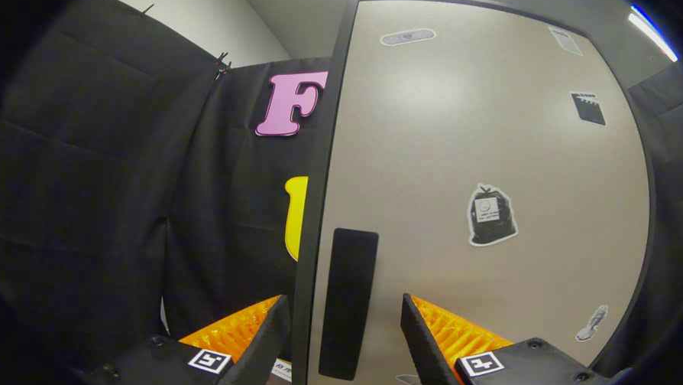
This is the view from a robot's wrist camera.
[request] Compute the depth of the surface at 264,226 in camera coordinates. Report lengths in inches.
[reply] Approx. 30.1 inches
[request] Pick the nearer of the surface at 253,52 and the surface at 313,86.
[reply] The surface at 313,86
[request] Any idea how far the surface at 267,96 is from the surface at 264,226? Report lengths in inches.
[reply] Approx. 23.2 inches
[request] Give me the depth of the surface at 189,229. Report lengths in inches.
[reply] Approx. 31.1 inches
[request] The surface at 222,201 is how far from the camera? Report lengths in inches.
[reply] Approx. 31.8 inches
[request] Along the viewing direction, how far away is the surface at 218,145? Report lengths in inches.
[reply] Approx. 34.2 inches
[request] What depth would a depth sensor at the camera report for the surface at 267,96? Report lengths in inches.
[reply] Approx. 35.3 inches
